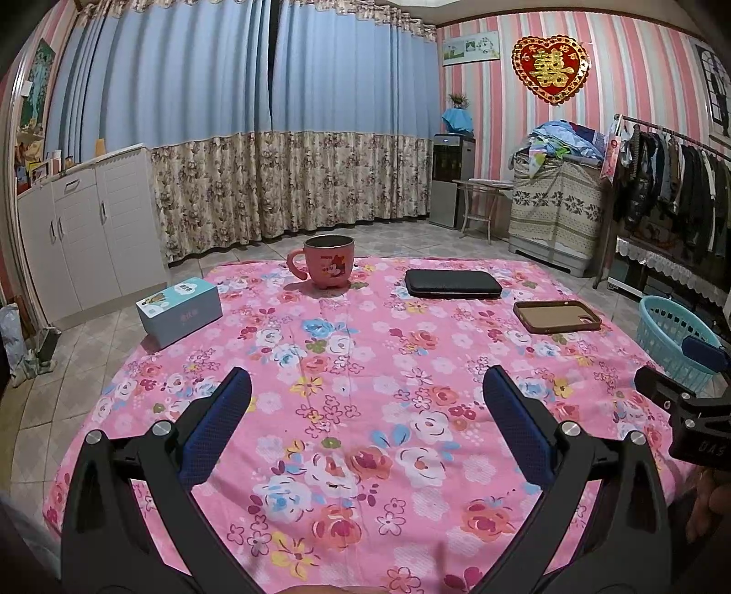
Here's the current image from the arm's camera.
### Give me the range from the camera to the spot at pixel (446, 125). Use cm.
It's 258cm away.

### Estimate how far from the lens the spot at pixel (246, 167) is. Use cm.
It's 195cm away.

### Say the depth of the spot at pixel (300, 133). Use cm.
About 212cm.

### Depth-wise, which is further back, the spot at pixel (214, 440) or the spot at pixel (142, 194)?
The spot at pixel (142, 194), I'd say.

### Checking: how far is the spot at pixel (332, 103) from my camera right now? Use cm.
Looks like 214cm.

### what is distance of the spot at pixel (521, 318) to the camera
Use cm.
35cm from the camera.

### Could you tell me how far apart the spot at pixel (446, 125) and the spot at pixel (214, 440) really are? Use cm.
Just about 324cm.

